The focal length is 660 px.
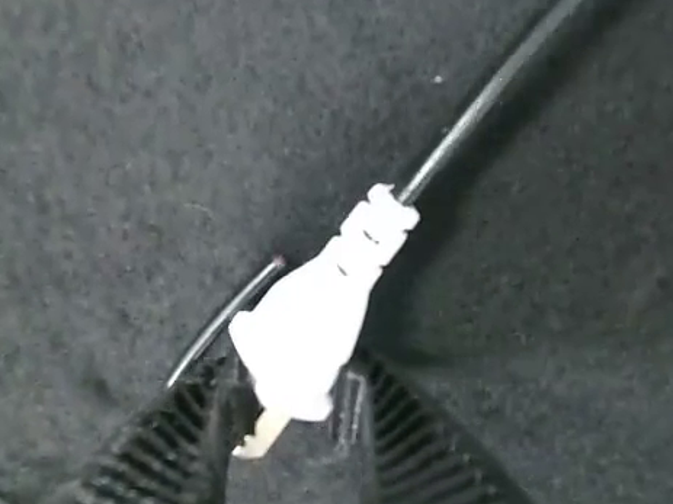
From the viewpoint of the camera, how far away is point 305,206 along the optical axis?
0.116m

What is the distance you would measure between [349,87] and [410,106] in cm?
1.0

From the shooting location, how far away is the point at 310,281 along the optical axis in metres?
0.110

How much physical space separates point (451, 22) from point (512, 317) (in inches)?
2.01

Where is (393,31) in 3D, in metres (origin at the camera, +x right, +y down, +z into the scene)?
(0.009, -0.035, 0.106)

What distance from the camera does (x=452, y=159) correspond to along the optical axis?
0.111 metres

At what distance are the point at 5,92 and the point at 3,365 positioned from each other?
5.5 cm

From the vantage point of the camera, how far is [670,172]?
4.24 inches

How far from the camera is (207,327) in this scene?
125 millimetres

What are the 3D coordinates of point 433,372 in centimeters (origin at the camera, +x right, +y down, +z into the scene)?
(1.8, 2.3, 12.3)

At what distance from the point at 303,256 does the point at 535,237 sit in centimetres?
4.1

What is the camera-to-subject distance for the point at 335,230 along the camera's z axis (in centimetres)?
11.7

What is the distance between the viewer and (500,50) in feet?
0.345

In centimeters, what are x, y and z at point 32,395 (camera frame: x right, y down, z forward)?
(-6.3, 3.0, 13.5)

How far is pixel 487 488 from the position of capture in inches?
3.58

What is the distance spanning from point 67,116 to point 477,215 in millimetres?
73

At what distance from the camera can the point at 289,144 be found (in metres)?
0.113

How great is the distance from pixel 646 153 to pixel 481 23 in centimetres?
3.3
